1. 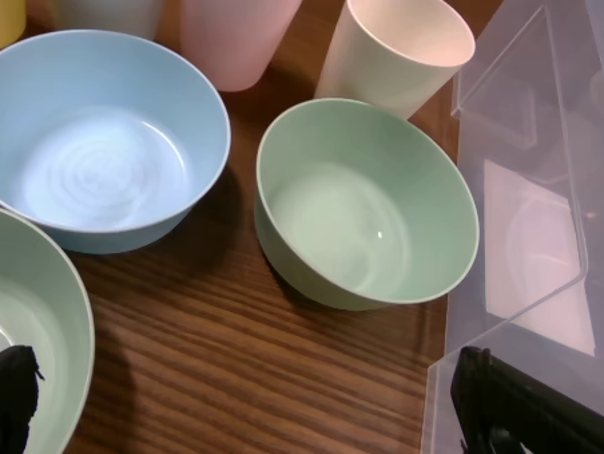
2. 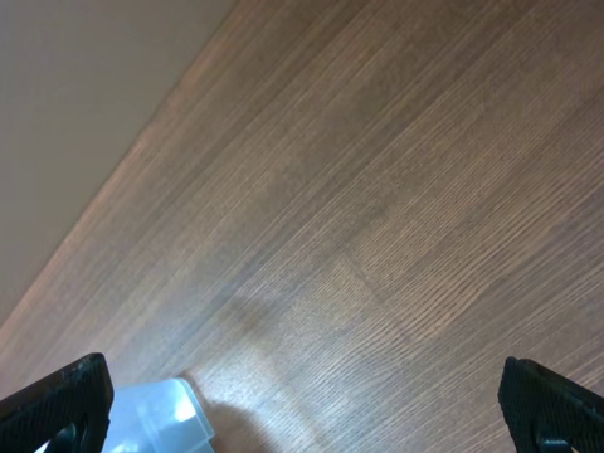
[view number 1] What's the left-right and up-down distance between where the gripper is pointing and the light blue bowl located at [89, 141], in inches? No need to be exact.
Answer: 3 inches to the left, 0 inches up
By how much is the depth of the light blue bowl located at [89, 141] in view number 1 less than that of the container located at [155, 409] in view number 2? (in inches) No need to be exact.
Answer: 7 inches
